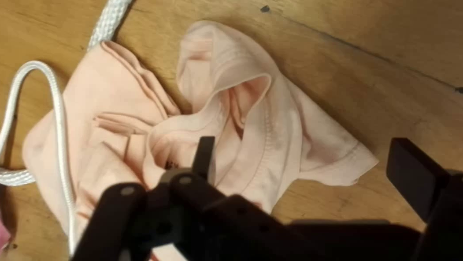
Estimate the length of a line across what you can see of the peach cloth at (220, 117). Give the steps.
Actual span ≈ 19.5 cm
Endpoints: (67, 137), (318, 106)
Apparent span = √((318 − 67)² + (137 − 106)²) = 253 px
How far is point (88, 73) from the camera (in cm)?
24.2
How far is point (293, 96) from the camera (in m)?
0.227
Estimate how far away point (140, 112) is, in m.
0.248
